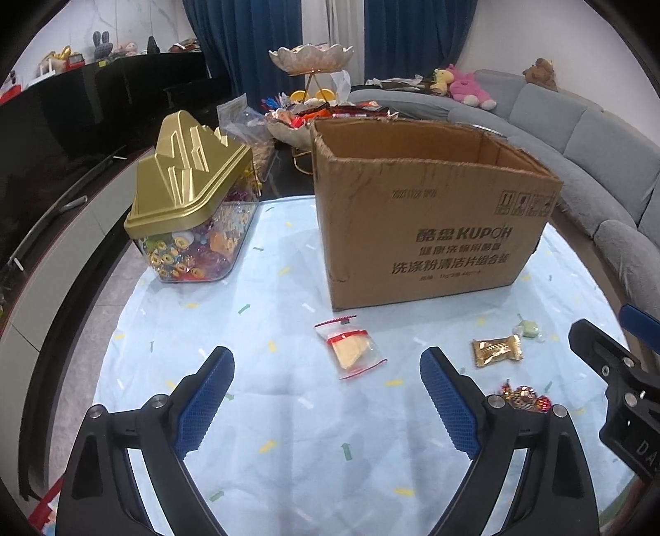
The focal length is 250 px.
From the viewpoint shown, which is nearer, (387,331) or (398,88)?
(387,331)

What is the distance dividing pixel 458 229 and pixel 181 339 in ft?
0.932

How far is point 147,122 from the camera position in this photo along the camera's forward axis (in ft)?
3.476

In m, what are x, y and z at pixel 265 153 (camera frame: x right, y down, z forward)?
(-0.147, -0.302, 0.541)

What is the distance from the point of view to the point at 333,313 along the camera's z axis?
0.817ft

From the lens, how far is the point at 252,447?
0.532 feet

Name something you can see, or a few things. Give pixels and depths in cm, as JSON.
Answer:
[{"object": "pale green candy", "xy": [530, 330], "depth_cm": 20.6}, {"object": "red-gold twisted candy", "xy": [522, 398], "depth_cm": 15.7}, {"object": "open cardboard box", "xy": [433, 223], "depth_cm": 17.7}, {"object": "gold lid", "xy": [190, 206], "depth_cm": 21.6}, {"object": "gold wrapped candy", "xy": [497, 351], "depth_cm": 19.9}, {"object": "yellow snack", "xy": [351, 351], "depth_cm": 21.1}]

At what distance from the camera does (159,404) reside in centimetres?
6.4

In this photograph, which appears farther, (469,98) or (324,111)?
(469,98)

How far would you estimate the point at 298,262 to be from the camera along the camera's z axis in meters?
0.301

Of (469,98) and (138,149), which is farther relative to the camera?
(469,98)

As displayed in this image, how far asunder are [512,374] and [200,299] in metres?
0.343

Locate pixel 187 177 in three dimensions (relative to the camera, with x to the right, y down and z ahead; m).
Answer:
(-0.146, -0.108, 0.219)

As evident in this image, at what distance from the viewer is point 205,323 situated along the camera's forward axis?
0.246m

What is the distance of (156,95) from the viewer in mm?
941

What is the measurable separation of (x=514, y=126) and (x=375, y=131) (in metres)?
1.932

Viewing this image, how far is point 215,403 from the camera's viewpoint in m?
0.086

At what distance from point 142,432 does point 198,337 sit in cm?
19.9
